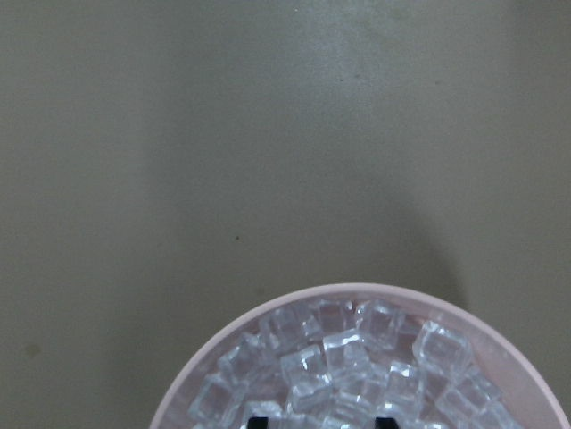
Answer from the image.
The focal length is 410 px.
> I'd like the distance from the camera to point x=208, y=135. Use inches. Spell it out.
Eleven inches.
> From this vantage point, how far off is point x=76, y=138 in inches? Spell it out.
Twelve inches.
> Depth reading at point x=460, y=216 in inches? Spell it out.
Eleven inches.
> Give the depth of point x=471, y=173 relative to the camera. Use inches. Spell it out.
Eleven inches.
